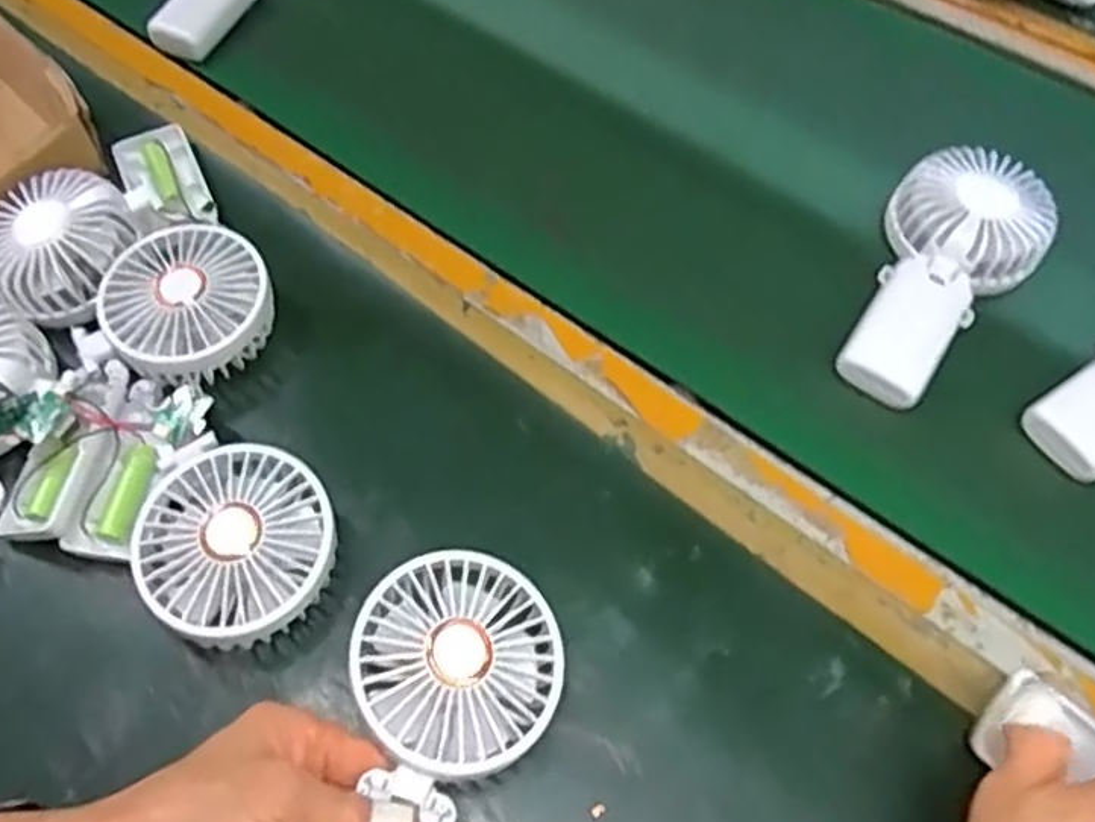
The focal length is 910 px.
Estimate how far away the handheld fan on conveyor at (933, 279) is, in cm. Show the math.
Edges: (1014, 160), (859, 392)
Real size ~ 16.0 cm
Size in the image = sqrt((1014 - 859)**2 + (392 - 160)**2) = 279 px
Depth = focal length * real size / size in the image = 910 * 16.0 / 279 = 52.2 cm
